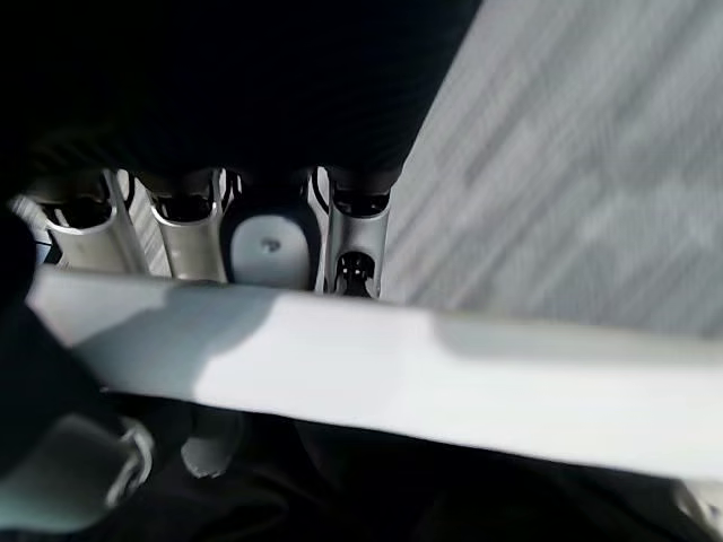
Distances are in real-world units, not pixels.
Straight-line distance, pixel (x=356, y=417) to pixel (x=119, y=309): 54 millimetres.
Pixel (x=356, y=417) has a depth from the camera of 72 millimetres.
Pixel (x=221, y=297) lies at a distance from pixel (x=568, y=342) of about 68 millimetres.
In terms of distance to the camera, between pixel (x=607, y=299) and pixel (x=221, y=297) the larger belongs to pixel (x=607, y=299).
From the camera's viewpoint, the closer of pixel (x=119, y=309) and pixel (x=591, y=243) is pixel (x=119, y=309).
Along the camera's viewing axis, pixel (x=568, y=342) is 67 millimetres out.
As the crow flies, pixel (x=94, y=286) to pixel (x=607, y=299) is 633 millimetres.
